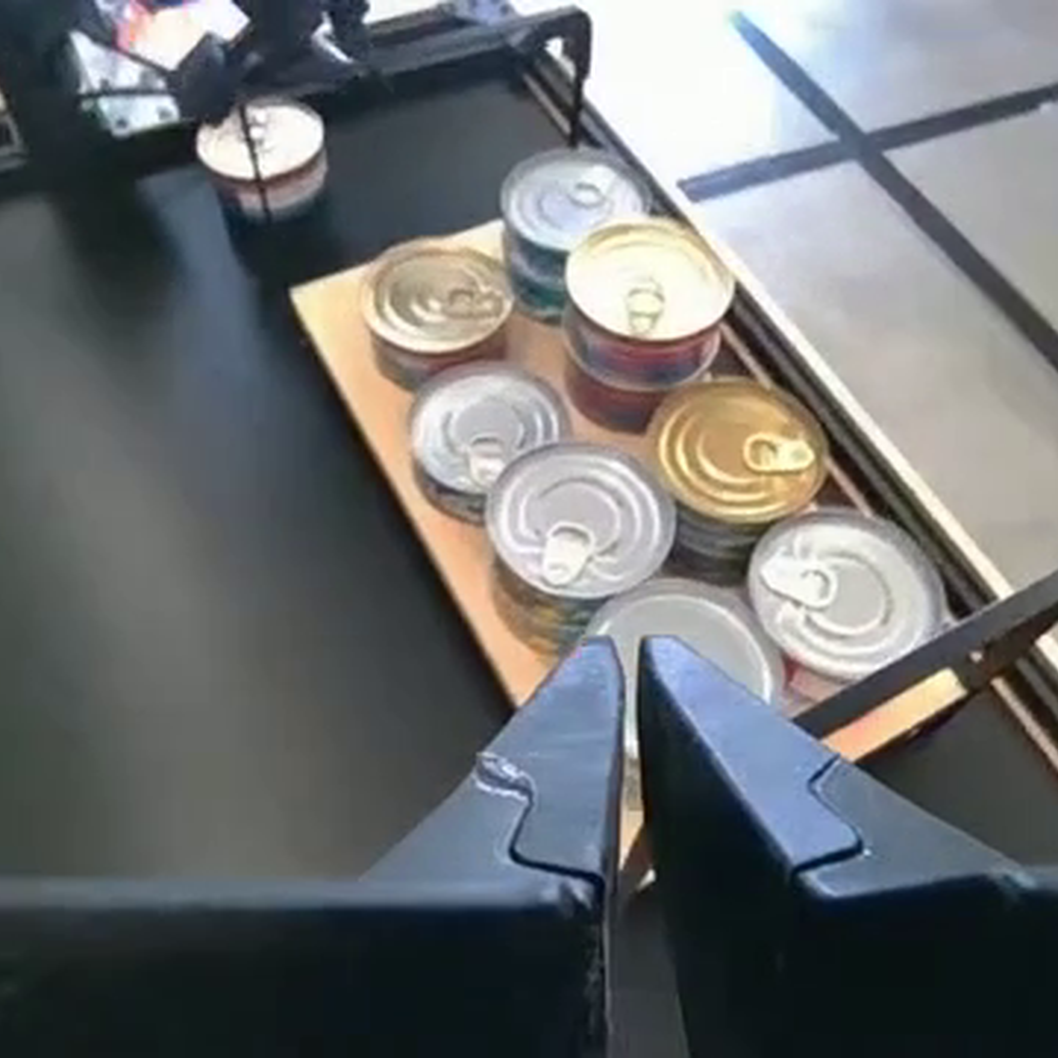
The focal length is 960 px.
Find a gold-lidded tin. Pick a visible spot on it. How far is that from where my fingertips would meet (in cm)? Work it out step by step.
Where the fingertips would meet: pixel (646, 687), depth ≈ 10.9 cm
Gold-lidded tin: pixel (436, 292), depth ≈ 53.5 cm
Ahead = object depth − fingertip depth = 53.5 − 10.9 = 42.6 cm
Right of the fingertips ≈ -7.6 cm
Down from the fingertips ≈ -14.8 cm
Distance = √(ahead² + right² + down²) = √(42.6² + (-7.6)² + (-14.8)²) = 45.7 cm
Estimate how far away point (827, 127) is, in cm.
208.1
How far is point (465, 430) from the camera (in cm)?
49.9
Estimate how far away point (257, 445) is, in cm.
57.8
